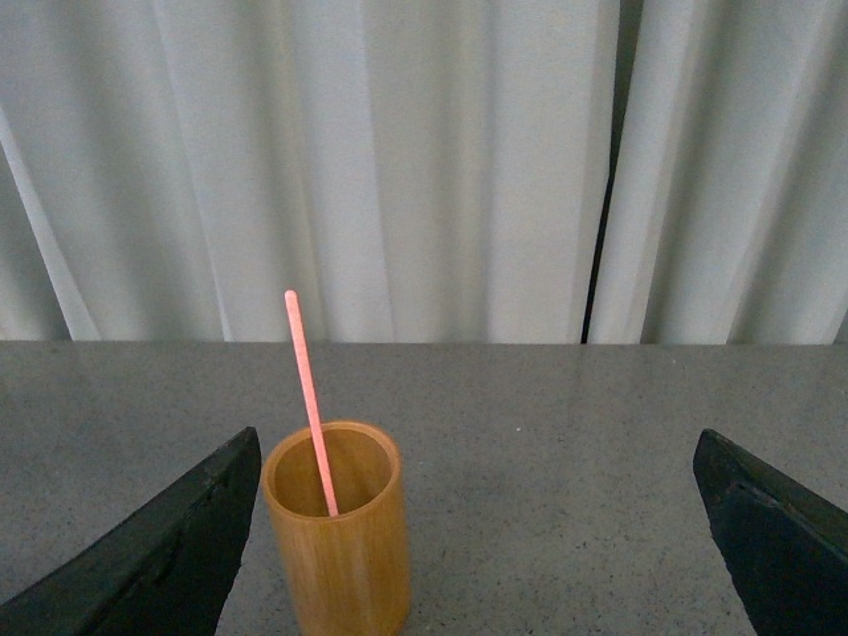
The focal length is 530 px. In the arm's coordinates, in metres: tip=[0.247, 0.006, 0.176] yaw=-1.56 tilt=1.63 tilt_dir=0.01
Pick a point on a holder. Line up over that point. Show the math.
Holder: pixel (337, 557)
Spot straight below the gripper: below the picture
Gap right in the picture: about -0.060 m
Gap up in the picture: about 0.114 m
Picture right, in the arm's axes = (cos(yaw), sin(yaw)) = (cos(-1.56), sin(-1.56)) = (0.011, -1.000)
Picture up, in the arm's axes = (-sin(yaw), cos(yaw)) = (1.000, 0.011)
Move = gap right * picture right + gap up * picture up = -0.060 * (0.011, -1.000) + 0.114 * (1.000, 0.011) = (0.113, 0.061) m
Goal = tip + move = (0.247, 0.006) + (0.113, 0.061) = (0.360, 0.067) m
Length of the move = sqrt(0.113^2 + 0.061^2) = 0.128 m
Lined up before the move (within 0.02 m)? 0.128 >= 0.02, so no
